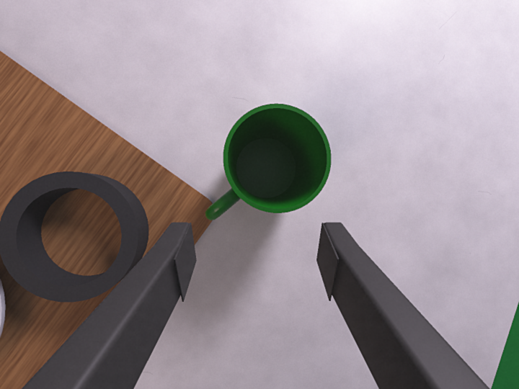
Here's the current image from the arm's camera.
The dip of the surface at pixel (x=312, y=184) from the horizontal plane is 88 degrees.
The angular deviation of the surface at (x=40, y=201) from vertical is 1 degree.
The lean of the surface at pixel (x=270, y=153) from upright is 90 degrees.
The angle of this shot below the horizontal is 85 degrees.
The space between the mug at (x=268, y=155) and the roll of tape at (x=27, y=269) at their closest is 5.7 cm.
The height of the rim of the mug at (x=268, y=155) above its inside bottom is 6.4 cm.
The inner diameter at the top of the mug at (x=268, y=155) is 6.6 cm.
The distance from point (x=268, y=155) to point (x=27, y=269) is 21.0 cm.
